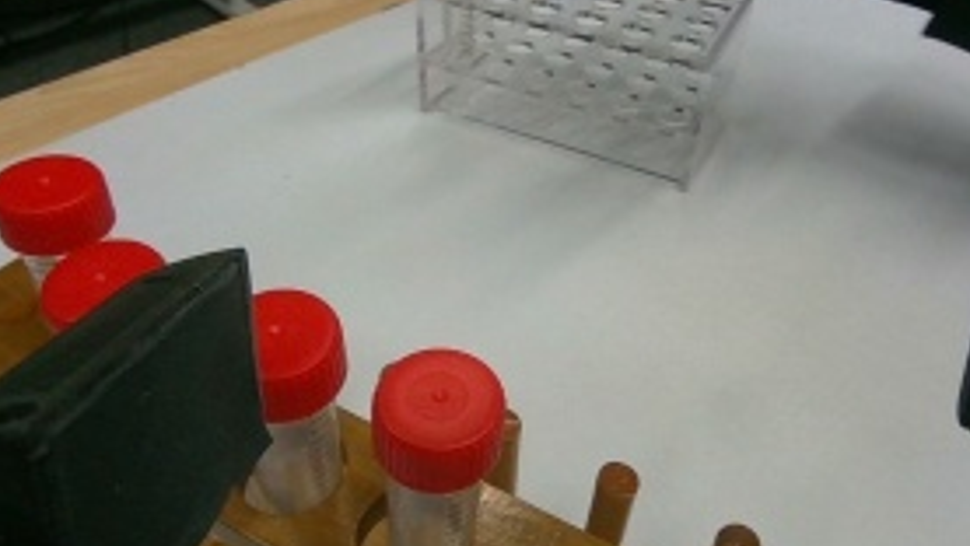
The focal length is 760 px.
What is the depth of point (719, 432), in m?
0.275
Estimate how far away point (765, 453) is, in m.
0.270
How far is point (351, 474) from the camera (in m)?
0.159
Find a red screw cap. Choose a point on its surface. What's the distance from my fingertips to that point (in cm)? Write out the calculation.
Where the fingertips would meet: pixel (604, 307), depth ≈ 11.4 cm
Red screw cap: pixel (299, 334), depth ≈ 12.5 cm
Forward = object depth - fingertip depth = 12.5 - 11.4 = 1.1 cm
Right of the fingertips ≈ -4.9 cm
Down from the fingertips ≈ 0.5 cm
Total distance = √(forward² + right² + down²) = √(1.1² + (-4.9)² + 0.5²) = 5.0 cm
